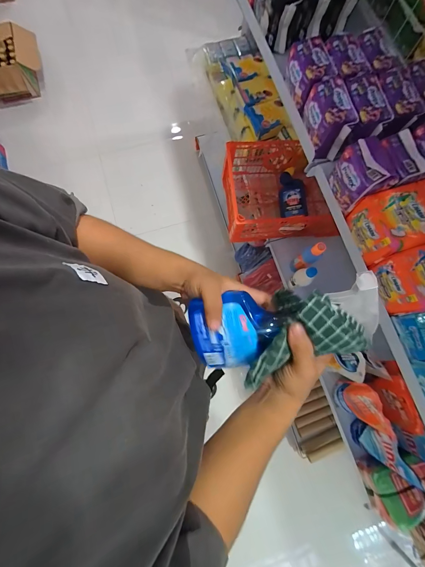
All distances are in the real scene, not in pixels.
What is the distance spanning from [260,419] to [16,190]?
0.343m

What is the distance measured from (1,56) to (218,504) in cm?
258.2

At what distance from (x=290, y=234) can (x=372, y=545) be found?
5.439 ft

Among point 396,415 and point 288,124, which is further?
point 288,124

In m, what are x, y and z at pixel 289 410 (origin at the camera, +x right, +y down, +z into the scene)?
(0.091, 0.149, 0.287)

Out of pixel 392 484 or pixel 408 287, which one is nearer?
pixel 408 287

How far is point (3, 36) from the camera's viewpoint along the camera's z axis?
1.527m

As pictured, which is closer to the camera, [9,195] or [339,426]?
[9,195]

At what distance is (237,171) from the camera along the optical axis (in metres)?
0.893

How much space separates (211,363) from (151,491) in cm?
15.2

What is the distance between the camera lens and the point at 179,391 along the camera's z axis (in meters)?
0.265

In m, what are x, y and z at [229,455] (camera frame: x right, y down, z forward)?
(0.020, 0.203, 0.288)

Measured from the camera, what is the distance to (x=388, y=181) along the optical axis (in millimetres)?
391

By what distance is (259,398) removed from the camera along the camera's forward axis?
1.016 ft

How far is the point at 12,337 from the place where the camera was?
0.159 m

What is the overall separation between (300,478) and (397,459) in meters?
1.311

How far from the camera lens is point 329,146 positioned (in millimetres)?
486

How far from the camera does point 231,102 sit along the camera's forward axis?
3.151 ft

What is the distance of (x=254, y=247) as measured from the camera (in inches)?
47.26

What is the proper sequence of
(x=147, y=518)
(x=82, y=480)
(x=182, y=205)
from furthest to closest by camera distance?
(x=182, y=205) > (x=147, y=518) > (x=82, y=480)

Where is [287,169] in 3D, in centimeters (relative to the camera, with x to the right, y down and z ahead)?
(27.4, -41.5, 88.9)

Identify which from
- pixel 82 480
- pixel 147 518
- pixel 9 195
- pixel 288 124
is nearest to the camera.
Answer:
pixel 82 480

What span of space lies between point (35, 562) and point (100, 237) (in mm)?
301
